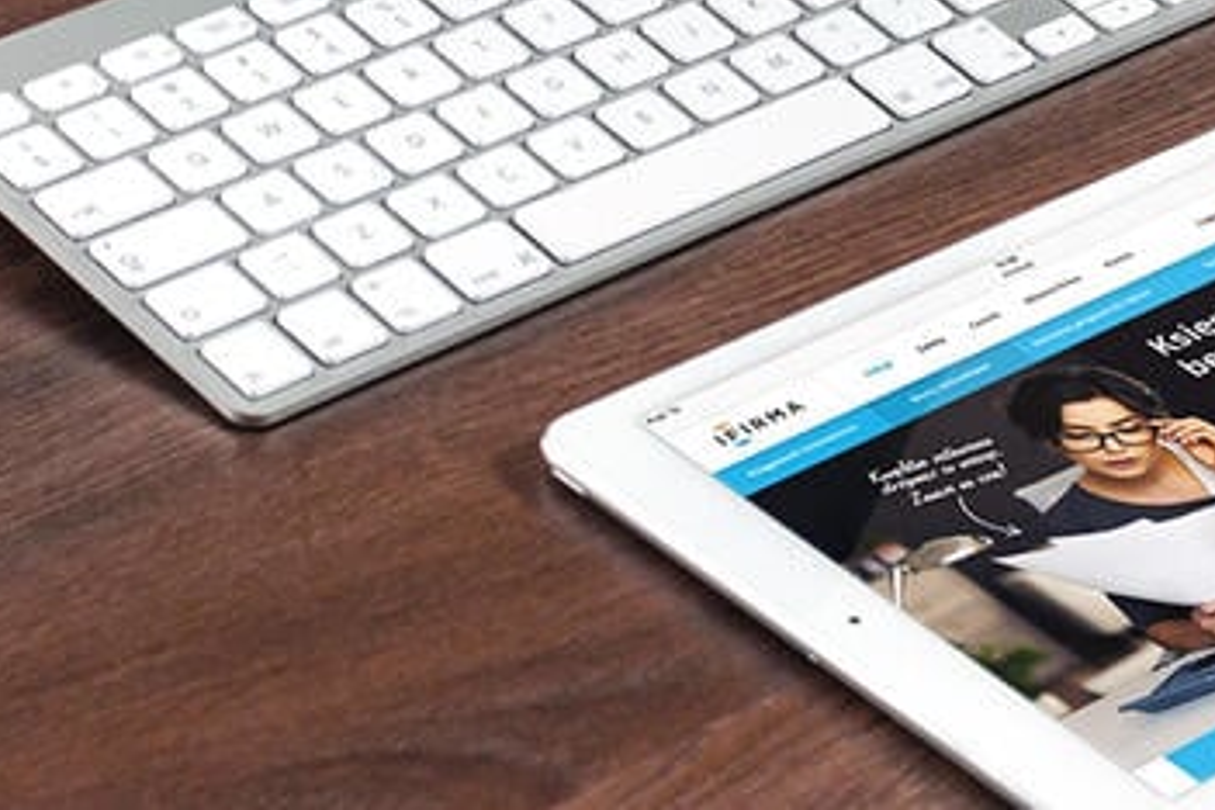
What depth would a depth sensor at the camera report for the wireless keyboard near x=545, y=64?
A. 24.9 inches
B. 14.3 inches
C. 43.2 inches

C

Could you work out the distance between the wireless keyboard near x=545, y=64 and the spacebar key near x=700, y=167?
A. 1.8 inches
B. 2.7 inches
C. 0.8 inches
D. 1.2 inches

A

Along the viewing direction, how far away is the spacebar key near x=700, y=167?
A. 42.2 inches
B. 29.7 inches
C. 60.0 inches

A

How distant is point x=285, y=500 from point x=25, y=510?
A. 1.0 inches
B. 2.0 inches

B

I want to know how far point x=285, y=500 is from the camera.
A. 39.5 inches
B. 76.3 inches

A

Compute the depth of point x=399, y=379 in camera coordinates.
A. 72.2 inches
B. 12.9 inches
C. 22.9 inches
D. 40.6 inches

D

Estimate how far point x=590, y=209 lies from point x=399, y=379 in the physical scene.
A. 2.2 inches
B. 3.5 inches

A

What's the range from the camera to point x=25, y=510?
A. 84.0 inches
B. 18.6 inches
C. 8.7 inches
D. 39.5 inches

D

